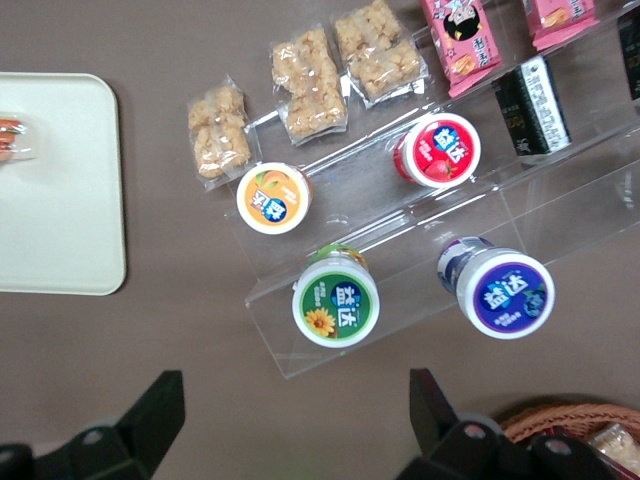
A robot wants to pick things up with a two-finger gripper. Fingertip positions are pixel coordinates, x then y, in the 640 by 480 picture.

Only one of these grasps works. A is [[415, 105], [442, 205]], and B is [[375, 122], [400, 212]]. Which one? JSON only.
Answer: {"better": "A", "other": "slips"}

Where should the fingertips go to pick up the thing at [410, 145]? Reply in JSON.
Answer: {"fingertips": [[421, 108], [445, 199]]}

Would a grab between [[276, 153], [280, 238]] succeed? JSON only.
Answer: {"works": false, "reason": "blocked"}

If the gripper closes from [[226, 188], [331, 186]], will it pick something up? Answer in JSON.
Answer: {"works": true}

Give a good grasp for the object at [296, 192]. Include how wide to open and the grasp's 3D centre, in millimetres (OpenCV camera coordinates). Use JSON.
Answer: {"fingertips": [[269, 236], [276, 154]], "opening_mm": 68, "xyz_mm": [-43, -37, 321]}

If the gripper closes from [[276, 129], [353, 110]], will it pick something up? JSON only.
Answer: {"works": true}

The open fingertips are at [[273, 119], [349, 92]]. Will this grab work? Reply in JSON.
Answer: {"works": true}

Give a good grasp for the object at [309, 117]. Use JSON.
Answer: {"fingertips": [[272, 115], [347, 84]]}

